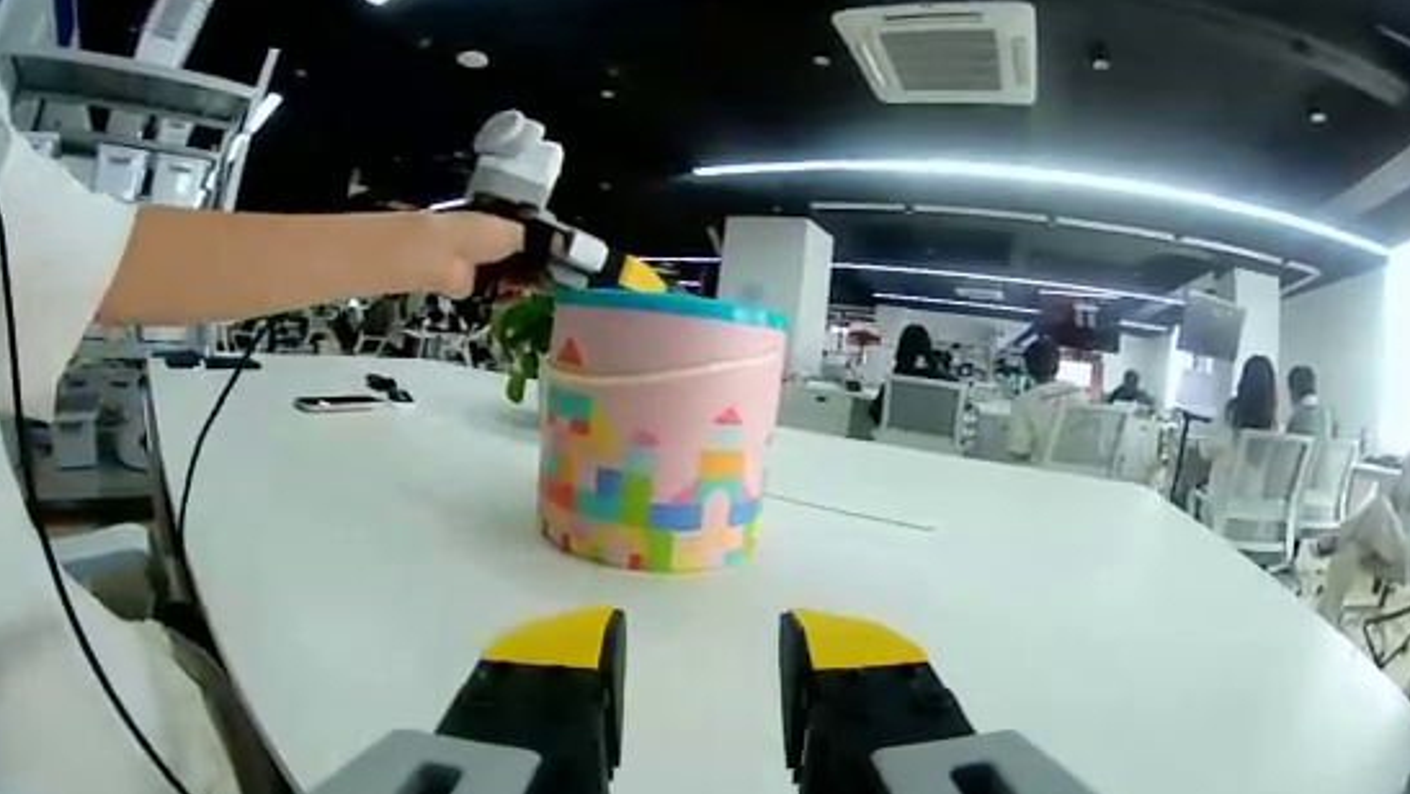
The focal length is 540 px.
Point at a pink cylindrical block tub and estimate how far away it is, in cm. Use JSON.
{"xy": [658, 382], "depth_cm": 37.4}
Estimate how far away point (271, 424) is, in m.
0.612
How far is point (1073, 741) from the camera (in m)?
0.164
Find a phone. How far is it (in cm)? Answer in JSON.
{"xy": [344, 403], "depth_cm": 79.8}
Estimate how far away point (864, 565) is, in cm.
42.6
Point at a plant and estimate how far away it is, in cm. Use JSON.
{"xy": [521, 331], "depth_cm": 86.5}
